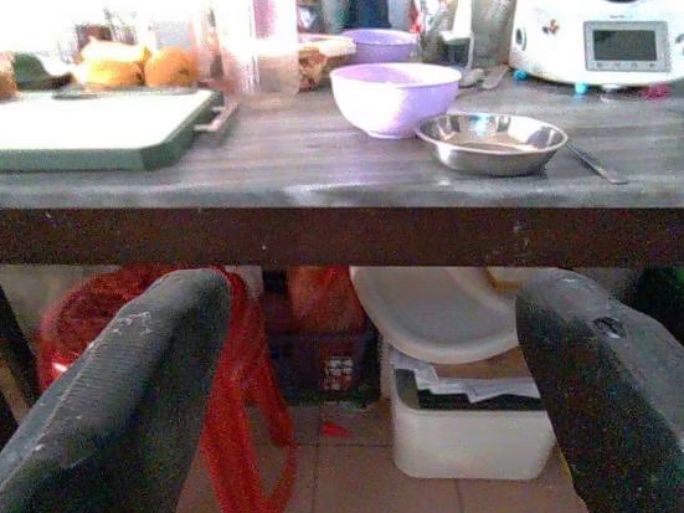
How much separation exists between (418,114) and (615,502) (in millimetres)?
460

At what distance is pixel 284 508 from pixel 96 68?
78.8 centimetres

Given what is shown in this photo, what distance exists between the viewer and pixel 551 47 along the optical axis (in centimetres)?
73.9

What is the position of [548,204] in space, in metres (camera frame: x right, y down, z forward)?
(0.169, -0.043, 0.411)

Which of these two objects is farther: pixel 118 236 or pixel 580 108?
pixel 580 108

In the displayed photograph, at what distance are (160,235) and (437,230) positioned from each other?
0.24 m

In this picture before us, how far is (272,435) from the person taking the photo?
37.91 inches

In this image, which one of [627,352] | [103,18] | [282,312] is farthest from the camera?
[282,312]

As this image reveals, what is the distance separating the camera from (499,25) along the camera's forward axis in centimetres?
93.3

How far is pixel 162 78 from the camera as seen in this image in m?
0.70

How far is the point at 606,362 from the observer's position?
0.07m

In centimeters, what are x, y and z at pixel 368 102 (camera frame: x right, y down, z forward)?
(2.4, -14.9, 48.7)

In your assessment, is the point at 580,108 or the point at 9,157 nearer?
the point at 9,157

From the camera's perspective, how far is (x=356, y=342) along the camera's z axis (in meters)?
1.06

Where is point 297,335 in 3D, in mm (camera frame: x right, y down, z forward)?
(-96, 167, 1060)

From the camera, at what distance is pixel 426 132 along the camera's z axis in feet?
1.60

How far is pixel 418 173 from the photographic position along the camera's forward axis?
1.457ft

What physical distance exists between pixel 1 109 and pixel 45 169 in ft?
0.77

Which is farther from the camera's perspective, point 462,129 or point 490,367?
point 490,367

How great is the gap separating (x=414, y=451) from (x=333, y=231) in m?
0.63

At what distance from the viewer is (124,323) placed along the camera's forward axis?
0.07 metres

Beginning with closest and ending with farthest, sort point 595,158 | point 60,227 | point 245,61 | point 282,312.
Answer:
point 60,227 → point 595,158 → point 245,61 → point 282,312

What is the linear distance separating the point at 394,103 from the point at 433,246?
14.8cm
